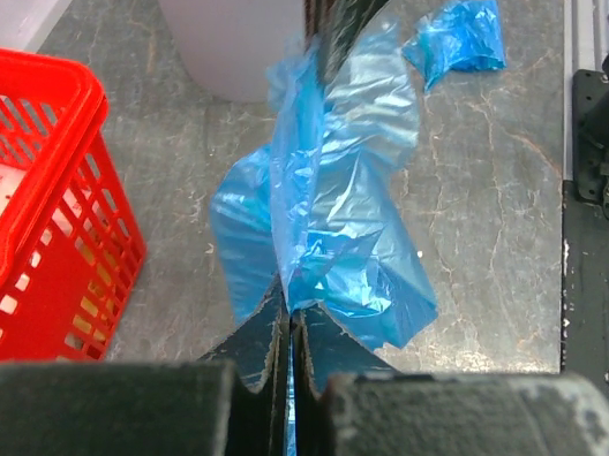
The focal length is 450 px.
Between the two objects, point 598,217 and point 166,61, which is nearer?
point 598,217

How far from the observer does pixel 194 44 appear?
1.658 feet

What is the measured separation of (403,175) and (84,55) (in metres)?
0.459

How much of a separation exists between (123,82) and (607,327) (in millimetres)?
632

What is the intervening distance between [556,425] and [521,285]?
1.623 ft

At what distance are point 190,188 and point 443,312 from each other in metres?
0.310

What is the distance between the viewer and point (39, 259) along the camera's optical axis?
282 millimetres

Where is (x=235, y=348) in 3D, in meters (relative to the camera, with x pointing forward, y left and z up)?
(0.088, 0.013, -0.023)

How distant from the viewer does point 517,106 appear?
1.895 ft

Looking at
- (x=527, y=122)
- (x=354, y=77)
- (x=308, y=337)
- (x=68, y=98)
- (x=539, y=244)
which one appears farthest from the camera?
(x=527, y=122)

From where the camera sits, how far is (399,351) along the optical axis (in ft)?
1.459

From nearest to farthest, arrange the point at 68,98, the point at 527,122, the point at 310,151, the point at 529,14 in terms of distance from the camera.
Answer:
the point at 310,151 < the point at 68,98 < the point at 527,122 < the point at 529,14

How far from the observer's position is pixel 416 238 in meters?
0.498

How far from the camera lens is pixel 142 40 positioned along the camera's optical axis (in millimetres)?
622

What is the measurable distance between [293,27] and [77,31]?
35.1 centimetres

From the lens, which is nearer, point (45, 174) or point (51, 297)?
point (45, 174)

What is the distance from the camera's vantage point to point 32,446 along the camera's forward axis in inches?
1.17

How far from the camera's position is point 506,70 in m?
0.603

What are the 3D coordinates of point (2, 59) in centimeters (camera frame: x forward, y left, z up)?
(28.5, 19.4, 10.9)

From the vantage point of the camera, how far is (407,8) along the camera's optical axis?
0.653m

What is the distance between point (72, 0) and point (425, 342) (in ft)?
2.230

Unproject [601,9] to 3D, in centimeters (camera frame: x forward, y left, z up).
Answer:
(65.4, -43.0, 31.6)

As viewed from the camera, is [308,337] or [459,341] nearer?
[308,337]
